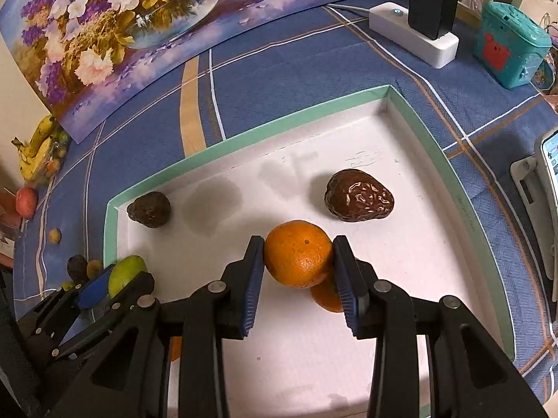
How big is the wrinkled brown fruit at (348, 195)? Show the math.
Real size: about 4.5 cm
Edges: (324, 195), (392, 195)
Apparent size = 392 - 324 = 68 px
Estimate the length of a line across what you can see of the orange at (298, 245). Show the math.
Real size: about 3.4 cm
Edges: (298, 220), (298, 288)
Apparent size = 288 - 220 = 68 px
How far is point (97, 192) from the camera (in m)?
0.238
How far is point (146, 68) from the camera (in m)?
0.294
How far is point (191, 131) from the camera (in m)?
0.228
